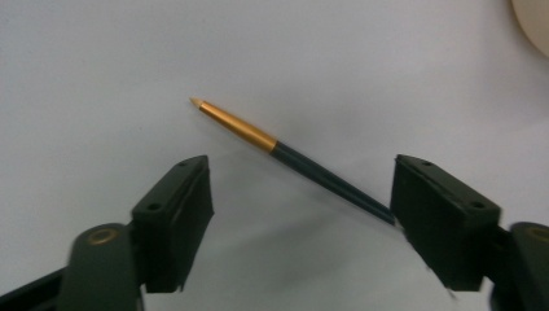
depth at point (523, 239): 6.0 cm
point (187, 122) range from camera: 11.9 cm
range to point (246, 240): 13.0 cm
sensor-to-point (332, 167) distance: 13.3 cm
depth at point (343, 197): 13.5 cm
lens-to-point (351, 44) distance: 12.7 cm
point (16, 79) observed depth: 10.6 cm
